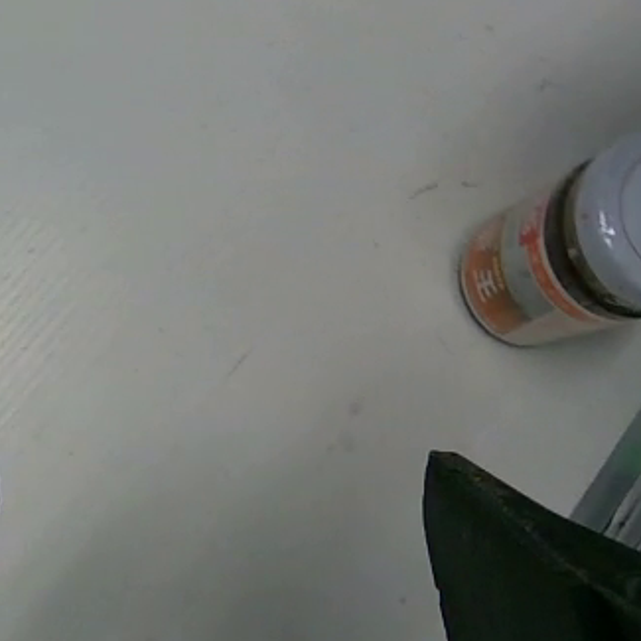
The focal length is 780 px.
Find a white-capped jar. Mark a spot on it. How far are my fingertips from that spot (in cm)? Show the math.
Where the fingertips would meet: at (205, 463), depth ≈ 14.9 cm
White-capped jar: at (640, 235), depth ≈ 25.0 cm
Ahead = object depth - fingertip depth = 25.0 - 14.9 = 10.1 cm
Right of the fingertips ≈ 13.8 cm
Down from the fingertips ≈ -6.3 cm
Distance = √(ahead² + right² + down²) = √(10.1² + 13.8² + (-6.3)²) = 18.2 cm
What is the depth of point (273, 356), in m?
0.32
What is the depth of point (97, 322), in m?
0.30
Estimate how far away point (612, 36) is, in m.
0.37
